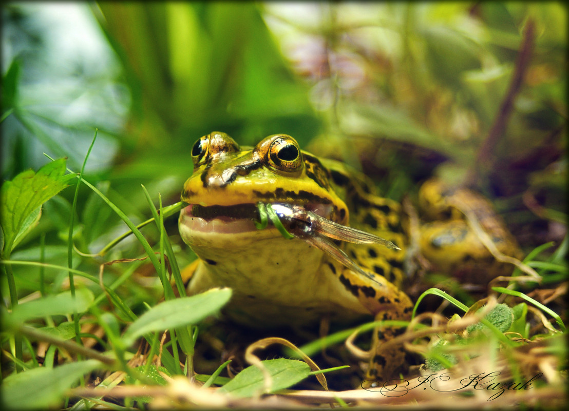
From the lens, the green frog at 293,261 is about 8.0 cm away.
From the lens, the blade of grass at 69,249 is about 6.9 cm away.
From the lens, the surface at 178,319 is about 5.5 cm away.
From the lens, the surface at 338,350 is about 8.6 cm away.
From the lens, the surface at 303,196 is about 7.9 cm away.
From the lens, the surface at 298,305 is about 8.8 cm away.
